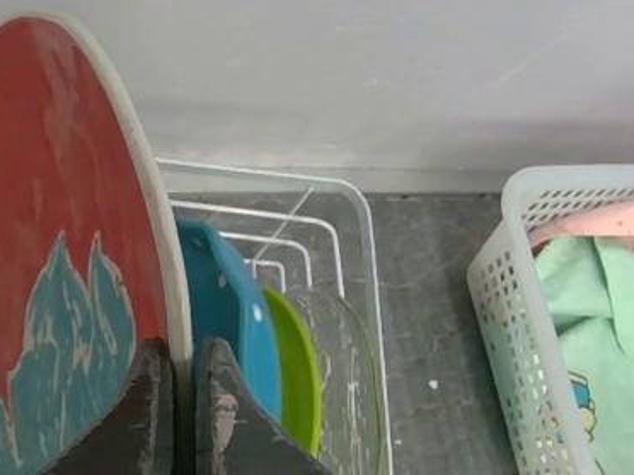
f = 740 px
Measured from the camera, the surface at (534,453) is 526 millimetres away.
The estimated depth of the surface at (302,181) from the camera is 577 millimetres.
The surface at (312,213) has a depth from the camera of 572 millimetres.
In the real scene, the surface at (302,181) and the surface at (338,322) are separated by 113 millimetres, point to point.
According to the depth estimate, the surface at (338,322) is 545 millimetres from the camera.
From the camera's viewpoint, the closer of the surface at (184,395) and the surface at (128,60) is the surface at (184,395).
